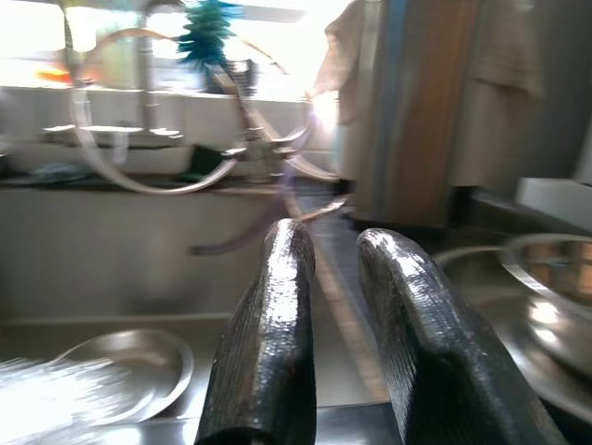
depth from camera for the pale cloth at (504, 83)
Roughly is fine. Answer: 47 cm
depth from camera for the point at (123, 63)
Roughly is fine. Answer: 54 cm
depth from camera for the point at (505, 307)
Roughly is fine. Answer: 26 cm
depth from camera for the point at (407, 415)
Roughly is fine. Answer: 7 cm
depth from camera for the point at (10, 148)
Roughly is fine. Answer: 55 cm
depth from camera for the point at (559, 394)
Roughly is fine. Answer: 20 cm
